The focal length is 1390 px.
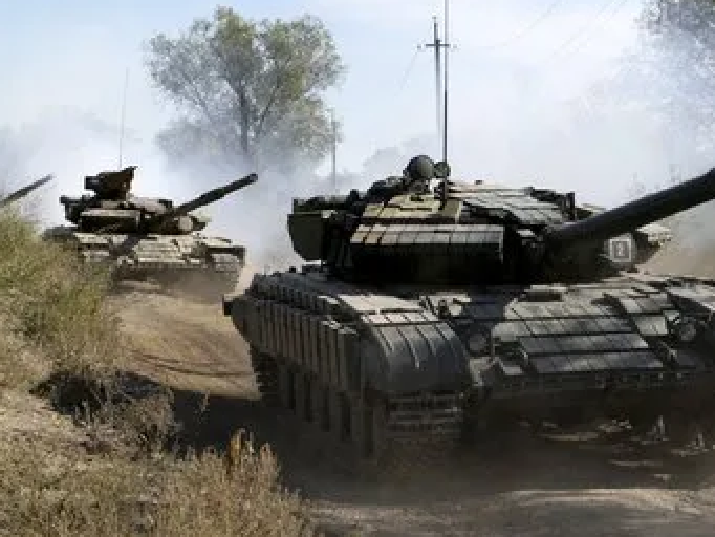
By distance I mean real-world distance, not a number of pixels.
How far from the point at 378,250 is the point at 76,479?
4.24 meters

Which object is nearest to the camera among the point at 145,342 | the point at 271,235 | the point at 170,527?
the point at 170,527

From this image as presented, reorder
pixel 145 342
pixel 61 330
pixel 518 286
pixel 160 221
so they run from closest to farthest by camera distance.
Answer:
pixel 518 286
pixel 61 330
pixel 145 342
pixel 160 221

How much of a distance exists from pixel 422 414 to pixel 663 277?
3491 mm

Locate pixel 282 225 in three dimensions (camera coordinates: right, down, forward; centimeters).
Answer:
(-238, -136, 4406)

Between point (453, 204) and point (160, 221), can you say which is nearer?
point (453, 204)

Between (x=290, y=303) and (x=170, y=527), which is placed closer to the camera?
(x=170, y=527)

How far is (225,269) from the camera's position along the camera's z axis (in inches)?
929

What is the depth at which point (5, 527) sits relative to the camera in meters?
6.78

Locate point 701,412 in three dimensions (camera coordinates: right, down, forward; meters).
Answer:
(2.68, 1.12, 10.83)

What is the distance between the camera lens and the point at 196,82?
61.4 metres

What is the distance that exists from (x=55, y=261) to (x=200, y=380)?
305 centimetres

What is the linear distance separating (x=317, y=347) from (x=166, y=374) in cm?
516

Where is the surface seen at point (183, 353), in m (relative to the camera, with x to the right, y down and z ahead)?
(-2.22, 1.09, 17.83)

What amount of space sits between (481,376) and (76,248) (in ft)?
44.6

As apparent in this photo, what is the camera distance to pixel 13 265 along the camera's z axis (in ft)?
52.1

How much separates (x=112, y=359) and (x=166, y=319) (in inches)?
210

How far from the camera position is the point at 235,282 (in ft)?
78.7

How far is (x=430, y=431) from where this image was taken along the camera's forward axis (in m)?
9.45

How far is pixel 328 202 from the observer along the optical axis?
13.7m

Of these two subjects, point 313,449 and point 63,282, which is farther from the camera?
point 63,282

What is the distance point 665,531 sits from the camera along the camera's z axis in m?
8.12

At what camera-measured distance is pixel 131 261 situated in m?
22.7
